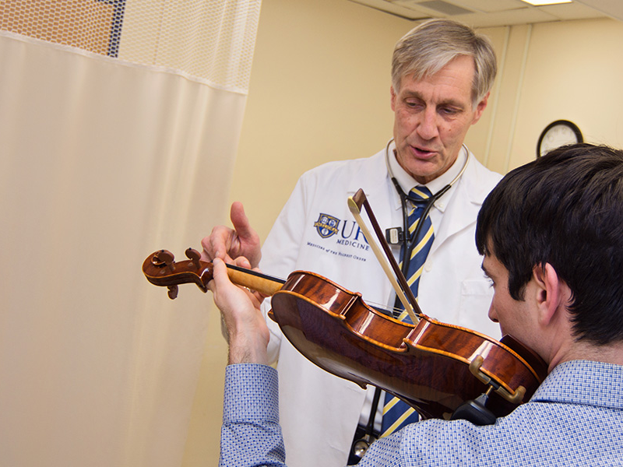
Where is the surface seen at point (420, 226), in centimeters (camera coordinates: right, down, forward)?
(21, -1, 164)

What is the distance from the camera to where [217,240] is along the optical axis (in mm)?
1470

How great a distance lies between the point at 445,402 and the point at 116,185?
1.03 m

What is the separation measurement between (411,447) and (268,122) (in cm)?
239

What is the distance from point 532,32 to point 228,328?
2533mm

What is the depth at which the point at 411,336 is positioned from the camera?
3.40 feet

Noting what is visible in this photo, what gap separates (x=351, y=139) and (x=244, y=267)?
202 cm

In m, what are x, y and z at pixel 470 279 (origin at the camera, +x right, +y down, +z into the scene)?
(0.30, 0.09, 1.62)

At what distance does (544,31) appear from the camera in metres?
3.30

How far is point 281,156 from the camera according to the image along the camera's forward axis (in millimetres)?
3153

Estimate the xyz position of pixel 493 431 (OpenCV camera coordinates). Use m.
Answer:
(0.17, 0.18, 0.79)

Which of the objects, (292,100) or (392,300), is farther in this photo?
(292,100)

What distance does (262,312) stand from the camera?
1.65 m

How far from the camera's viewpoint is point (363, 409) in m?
1.57

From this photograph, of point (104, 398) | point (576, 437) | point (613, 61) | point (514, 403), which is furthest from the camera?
point (613, 61)

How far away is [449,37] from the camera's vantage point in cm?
161

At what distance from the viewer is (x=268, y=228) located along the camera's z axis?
321cm

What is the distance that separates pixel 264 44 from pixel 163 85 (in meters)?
1.21

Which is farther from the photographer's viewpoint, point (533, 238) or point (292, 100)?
point (292, 100)

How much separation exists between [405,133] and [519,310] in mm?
788

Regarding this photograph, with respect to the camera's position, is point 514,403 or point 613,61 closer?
point 514,403

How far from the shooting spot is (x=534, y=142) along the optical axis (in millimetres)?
3300

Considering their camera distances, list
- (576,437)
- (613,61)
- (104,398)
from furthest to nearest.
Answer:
(613,61) → (104,398) → (576,437)
